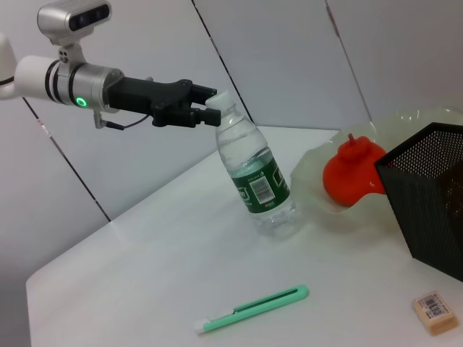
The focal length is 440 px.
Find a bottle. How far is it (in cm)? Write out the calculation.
Position in the image: (247, 155)
Opposite edges: (216, 95), (286, 235)
Span in the image = √((286 − 216)² + (235 − 95)²) = 157 px
Real span ≈ 19.5 cm
Depth = focal length × real span ÷ span in the image = 440 × 19.5 ÷ 157 = 54.6 cm
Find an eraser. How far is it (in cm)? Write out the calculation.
Position in the image: (436, 316)
Opposite edges: (423, 295), (446, 330)
Span in the image = √((446 − 423)² + (330 − 295)²) = 42 px
Real span ≈ 3.2 cm
Depth = focal length × real span ÷ span in the image = 440 × 3.2 ÷ 42 = 33.5 cm
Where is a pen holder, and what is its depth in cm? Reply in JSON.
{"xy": [435, 178], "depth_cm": 32.5}
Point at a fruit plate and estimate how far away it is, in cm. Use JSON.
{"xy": [389, 131], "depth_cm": 60.0}
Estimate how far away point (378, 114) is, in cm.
68.2
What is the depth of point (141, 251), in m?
0.74
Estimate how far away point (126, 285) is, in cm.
65.3
